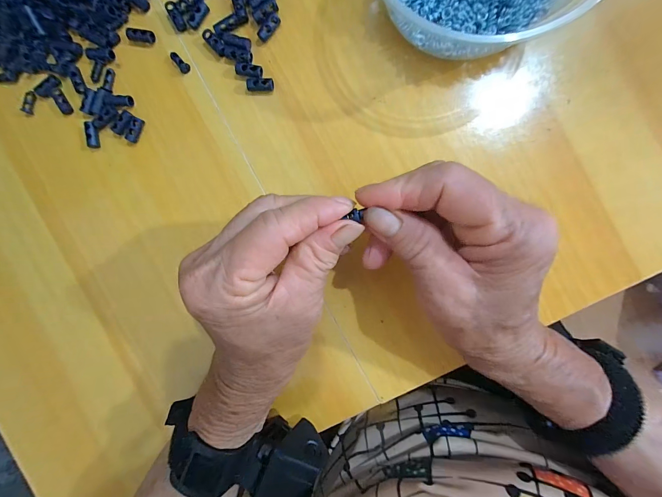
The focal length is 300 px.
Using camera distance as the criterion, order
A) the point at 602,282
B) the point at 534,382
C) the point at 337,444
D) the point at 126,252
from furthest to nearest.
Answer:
1. the point at 337,444
2. the point at 126,252
3. the point at 602,282
4. the point at 534,382

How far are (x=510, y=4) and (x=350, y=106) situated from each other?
0.351 feet

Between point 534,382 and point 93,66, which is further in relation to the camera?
point 93,66

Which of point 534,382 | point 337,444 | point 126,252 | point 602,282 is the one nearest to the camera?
point 534,382

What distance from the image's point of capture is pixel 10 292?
0.815 feet

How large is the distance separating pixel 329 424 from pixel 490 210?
0.19 m

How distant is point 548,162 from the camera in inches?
8.02

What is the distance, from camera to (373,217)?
0.495 feet

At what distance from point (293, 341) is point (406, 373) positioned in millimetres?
107

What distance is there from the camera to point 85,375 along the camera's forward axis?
24.9cm

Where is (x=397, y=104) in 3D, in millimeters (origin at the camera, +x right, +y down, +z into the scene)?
(46, -99, 210)

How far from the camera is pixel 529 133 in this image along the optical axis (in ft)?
0.67

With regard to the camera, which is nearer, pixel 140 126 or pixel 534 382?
pixel 534 382

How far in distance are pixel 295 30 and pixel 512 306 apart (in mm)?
221

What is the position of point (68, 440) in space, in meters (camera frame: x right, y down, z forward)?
(-0.216, 0.158, 0.250)

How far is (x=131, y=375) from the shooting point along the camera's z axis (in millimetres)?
240

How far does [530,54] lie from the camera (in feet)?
0.66

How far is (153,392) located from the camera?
0.24 metres

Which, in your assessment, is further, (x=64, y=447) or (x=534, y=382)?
(x=64, y=447)

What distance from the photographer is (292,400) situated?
0.757 ft

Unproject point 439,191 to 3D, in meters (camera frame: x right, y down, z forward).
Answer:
(0.048, -0.025, 0.134)

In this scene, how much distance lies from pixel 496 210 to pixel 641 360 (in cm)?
86.6

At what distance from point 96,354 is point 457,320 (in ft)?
0.91
